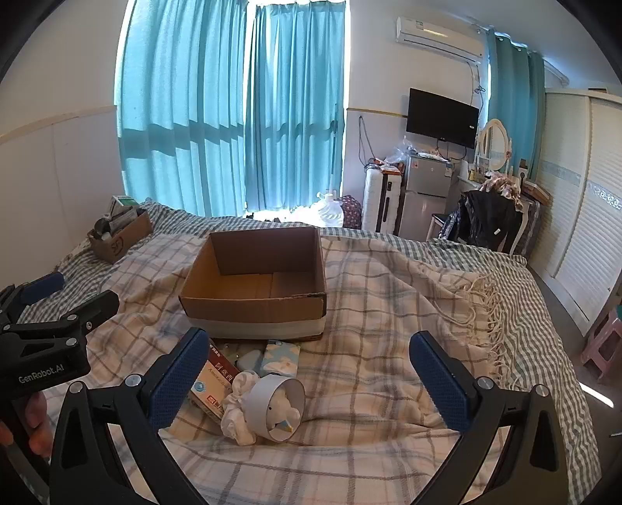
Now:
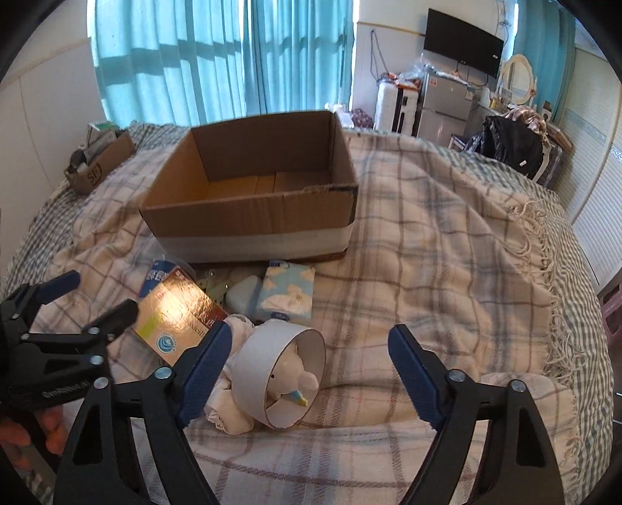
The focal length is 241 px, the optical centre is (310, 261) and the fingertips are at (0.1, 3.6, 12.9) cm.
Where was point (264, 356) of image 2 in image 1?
[264, 394]
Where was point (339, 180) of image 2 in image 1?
[317, 287]
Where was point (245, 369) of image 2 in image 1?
[252, 403]
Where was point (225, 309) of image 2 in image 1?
[237, 369]
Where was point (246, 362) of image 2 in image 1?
[254, 398]
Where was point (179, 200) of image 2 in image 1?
[206, 295]
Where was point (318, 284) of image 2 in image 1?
[302, 357]
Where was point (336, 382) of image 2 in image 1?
[312, 417]
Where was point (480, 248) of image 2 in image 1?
[427, 324]
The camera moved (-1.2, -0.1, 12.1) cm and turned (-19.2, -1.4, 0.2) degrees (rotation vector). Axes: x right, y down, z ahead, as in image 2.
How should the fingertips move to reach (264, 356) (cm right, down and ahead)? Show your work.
Match in image 1: (264, 394)
Lens distortion: too large to triangulate
Estimated depth ≈ 13.8 cm
Right of the camera ≈ -2.9 cm
Down from the camera ≈ 5.9 cm
From the fingertips = (right, down, depth) - fingertips = (-2.9, 5.9, 13.8) - (0.1, 3.6, 12.9) = (-3.0, 2.3, 0.9) cm
Would closing now pinch that exact spot? no
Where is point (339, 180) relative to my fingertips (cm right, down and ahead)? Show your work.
Match in image 1: (317, 287)
Lens distortion: too large to triangulate
Estimated depth ≈ 27.0 cm
Right of the camera ≈ 3.4 cm
Down from the camera ≈ -9.4 cm
From the fingertips = (right, down, depth) - fingertips = (3.4, -9.4, 27.0) - (0.1, 3.6, 12.9) = (3.3, -13.0, 14.1) cm
Would closing now pinch that exact spot? no
